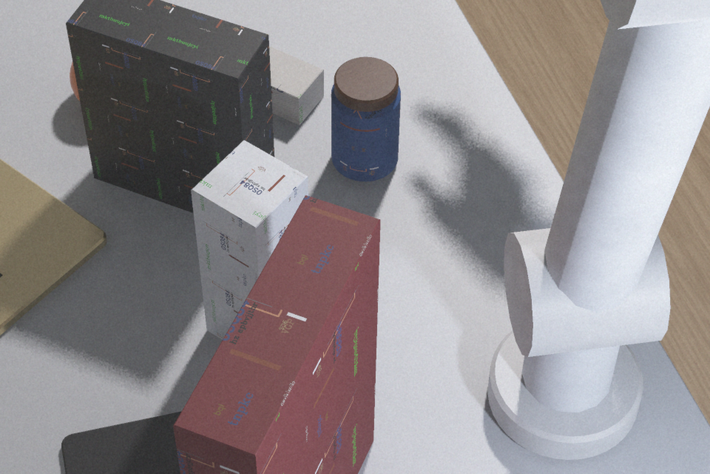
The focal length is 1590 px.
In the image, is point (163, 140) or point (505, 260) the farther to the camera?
point (163, 140)

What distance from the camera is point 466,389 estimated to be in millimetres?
1397

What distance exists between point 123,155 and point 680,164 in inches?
24.36

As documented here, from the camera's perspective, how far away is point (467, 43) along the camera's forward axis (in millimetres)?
1665

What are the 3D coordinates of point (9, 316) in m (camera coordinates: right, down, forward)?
(-0.309, 0.071, 1.428)

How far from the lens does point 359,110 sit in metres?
1.465

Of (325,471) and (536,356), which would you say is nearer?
(325,471)

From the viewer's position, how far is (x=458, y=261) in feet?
4.873

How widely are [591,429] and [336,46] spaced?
53.4cm

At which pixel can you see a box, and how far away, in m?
(295, 358), 1.054 m

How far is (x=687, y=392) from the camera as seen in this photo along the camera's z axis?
139.7 centimetres

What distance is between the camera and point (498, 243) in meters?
1.499

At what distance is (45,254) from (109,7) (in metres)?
0.241

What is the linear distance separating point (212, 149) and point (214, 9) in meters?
0.310

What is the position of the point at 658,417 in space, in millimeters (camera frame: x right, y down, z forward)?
(263, 156, 1380)

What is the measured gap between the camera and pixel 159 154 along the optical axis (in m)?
1.470

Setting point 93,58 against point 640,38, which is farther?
point 93,58

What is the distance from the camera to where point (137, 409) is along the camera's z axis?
1382 mm
